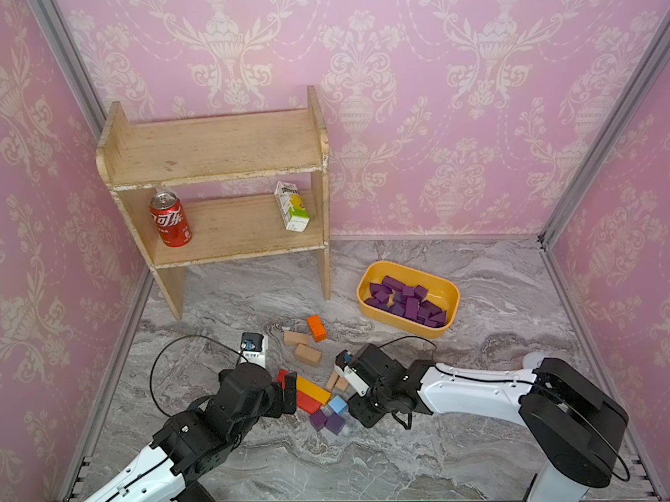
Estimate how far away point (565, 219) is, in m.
1.18
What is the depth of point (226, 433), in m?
0.57
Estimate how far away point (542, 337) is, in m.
1.01
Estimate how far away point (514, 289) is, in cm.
111.0
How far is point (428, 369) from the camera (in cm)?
65.2
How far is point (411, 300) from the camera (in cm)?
104.7
